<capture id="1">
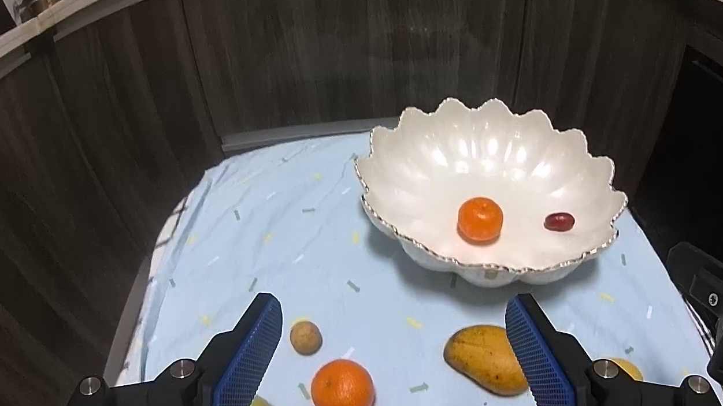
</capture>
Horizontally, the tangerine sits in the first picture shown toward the right.
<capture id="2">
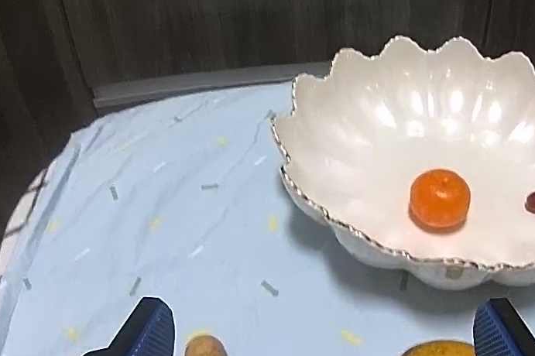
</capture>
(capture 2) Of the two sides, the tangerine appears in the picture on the right.
